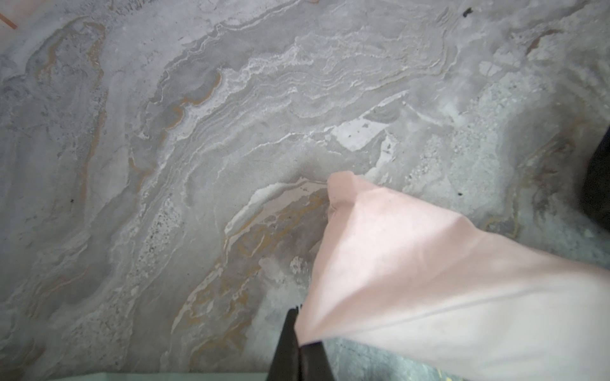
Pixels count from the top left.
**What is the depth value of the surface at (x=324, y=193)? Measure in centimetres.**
Estimated at 13.4 cm.

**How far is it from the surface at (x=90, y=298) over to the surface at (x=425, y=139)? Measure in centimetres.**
Best guess: 22.0 cm.

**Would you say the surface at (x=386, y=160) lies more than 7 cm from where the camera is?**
yes

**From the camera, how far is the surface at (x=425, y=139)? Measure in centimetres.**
The surface at (x=425, y=139) sits about 14.3 cm away.

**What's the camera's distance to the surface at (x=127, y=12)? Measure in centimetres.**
Its depth is about 14.8 cm.

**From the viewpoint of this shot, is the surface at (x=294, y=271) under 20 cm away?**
yes

